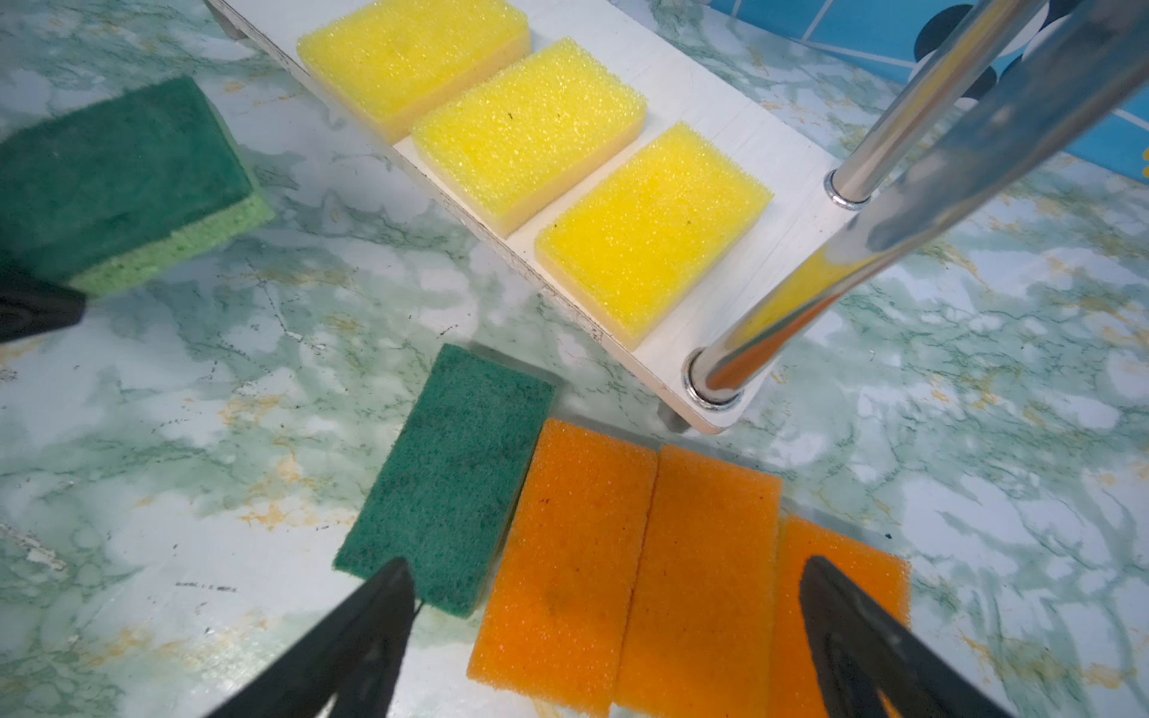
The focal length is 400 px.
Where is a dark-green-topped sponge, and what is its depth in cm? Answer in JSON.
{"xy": [444, 492], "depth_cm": 20.4}
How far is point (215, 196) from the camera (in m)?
0.157
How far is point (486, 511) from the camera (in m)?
0.203
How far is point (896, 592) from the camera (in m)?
0.212
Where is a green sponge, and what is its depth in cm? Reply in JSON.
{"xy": [129, 188], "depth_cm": 15.3}
